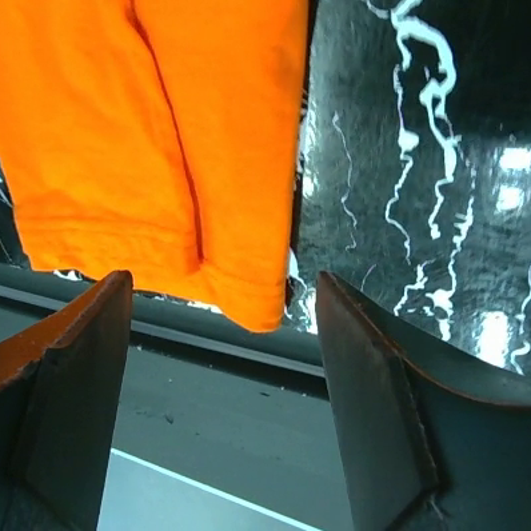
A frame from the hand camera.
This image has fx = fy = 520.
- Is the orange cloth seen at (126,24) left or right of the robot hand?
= left
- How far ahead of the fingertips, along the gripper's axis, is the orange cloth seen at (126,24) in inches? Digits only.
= 4.3
